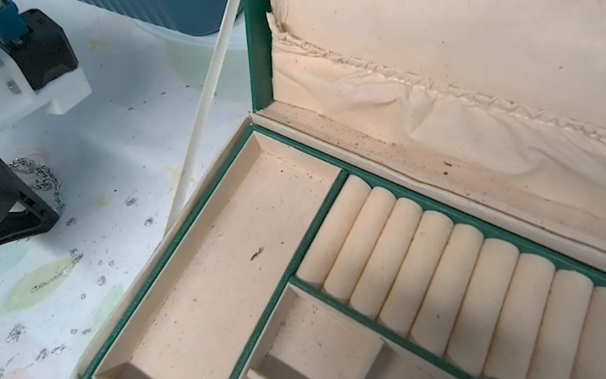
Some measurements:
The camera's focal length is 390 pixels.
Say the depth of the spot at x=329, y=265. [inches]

8.0 in.

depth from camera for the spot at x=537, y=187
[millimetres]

206 mm.

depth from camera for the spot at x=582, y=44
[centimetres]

17.0 cm.

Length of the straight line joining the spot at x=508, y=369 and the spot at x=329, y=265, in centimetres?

8.9 cm.

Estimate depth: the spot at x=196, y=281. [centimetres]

22.1 cm.

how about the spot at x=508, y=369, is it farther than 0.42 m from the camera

No.

